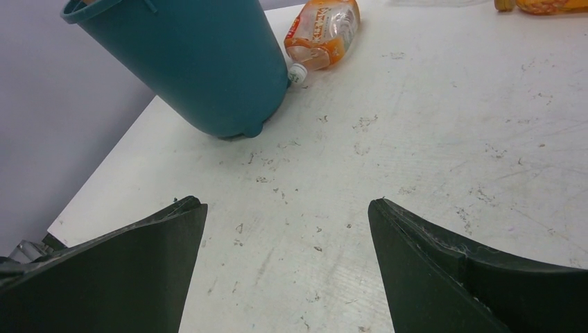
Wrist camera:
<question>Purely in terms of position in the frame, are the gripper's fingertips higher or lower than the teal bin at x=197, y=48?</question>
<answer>Lower</answer>
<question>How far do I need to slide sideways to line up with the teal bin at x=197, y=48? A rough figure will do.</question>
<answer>Left 11 centimeters</answer>
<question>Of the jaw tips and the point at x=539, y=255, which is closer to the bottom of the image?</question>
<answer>The point at x=539, y=255</answer>
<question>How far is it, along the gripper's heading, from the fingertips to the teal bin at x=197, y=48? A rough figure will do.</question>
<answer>Roughly 27 centimeters</answer>
